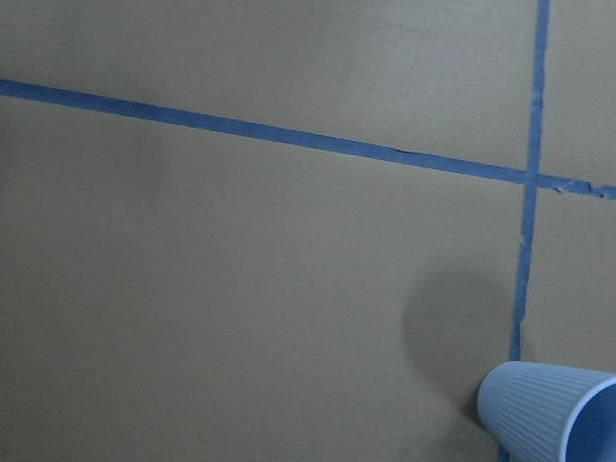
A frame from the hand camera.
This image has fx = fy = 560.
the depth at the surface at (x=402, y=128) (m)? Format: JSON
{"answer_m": 0.382}
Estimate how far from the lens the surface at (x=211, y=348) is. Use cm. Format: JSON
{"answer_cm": 35.3}
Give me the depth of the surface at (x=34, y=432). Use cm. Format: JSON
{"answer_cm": 33.1}
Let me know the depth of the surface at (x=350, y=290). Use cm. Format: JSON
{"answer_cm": 37.1}
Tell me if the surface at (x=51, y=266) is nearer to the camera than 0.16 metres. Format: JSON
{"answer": false}
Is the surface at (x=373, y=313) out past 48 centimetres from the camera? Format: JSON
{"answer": false}
